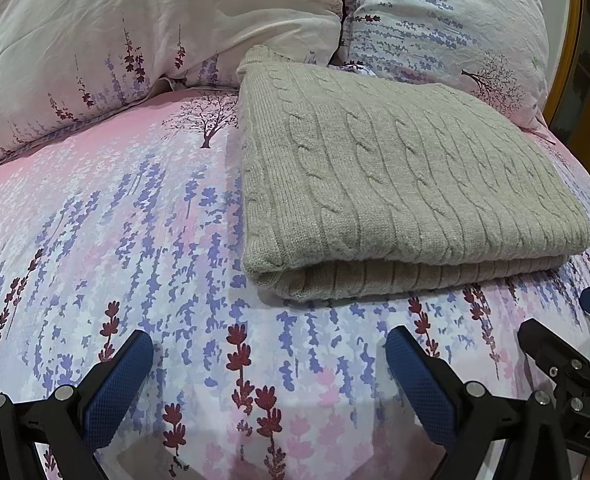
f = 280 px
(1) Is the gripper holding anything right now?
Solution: No, the gripper doesn't appear to be holding anything.
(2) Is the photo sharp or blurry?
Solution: The photo is mostly sharp, with the knit texture and the printed pattern clearly visible.
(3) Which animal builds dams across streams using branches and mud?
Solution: Beavers build dams from branches and mud.
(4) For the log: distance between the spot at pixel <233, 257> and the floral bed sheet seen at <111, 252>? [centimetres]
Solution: approx. 7.4 cm
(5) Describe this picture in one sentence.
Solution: A folded beige cable-knit item lies on a bed with a pink, white and purple floral sheet, with patterned pillows behind it and black robot gripper parts with dark blue pads in the foreground.
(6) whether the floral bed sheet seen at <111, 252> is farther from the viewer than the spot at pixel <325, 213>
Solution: yes
